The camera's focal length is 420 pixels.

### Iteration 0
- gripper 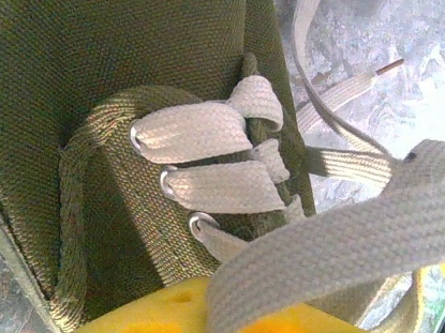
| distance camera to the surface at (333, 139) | 23 cm |
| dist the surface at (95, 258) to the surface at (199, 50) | 6 cm |
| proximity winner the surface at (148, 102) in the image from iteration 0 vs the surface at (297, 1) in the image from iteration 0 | the surface at (148, 102) in the image from iteration 0 |

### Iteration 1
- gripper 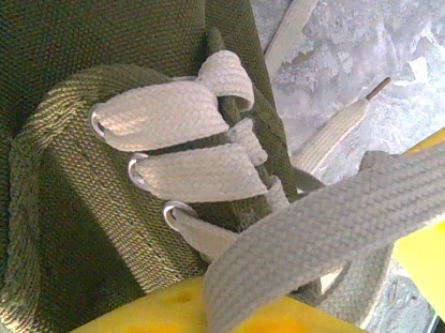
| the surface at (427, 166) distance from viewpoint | 7 cm |
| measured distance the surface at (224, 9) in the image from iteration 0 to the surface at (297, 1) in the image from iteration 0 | 10 cm |
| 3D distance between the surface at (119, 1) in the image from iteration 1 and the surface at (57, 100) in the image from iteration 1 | 3 cm |
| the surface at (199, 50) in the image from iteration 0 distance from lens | 11 cm |
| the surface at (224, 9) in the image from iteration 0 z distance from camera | 11 cm |
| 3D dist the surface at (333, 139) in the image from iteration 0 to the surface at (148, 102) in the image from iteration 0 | 16 cm |
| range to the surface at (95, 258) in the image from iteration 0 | 10 cm |
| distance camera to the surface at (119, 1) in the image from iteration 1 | 9 cm |
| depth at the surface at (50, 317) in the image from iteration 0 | 11 cm |
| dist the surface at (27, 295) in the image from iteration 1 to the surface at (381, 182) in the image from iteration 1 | 7 cm |
